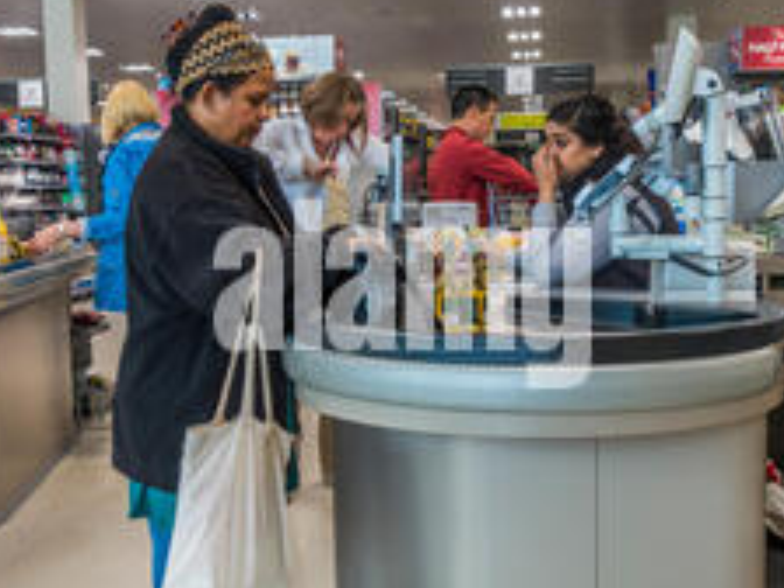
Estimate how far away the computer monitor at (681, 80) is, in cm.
246.3
